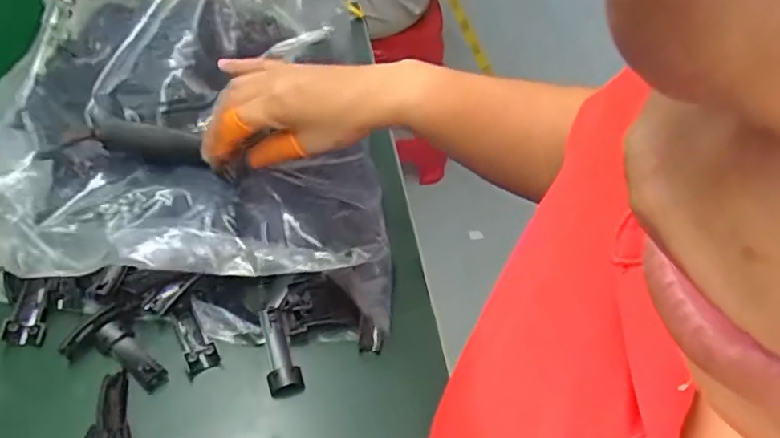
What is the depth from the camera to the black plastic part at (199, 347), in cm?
44.7
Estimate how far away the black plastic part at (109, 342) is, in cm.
42.9
